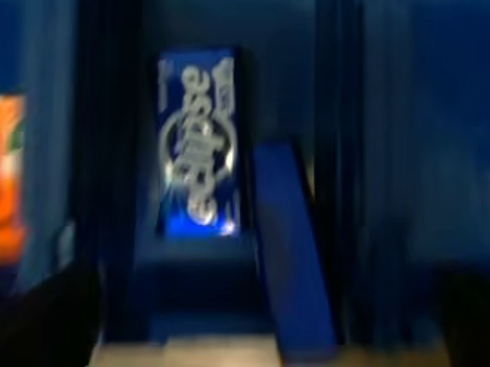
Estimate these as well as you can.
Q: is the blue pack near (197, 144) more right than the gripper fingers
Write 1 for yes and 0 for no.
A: 0
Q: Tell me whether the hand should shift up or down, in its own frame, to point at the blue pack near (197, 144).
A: down
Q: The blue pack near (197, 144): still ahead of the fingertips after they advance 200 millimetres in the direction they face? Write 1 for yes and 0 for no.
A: 0
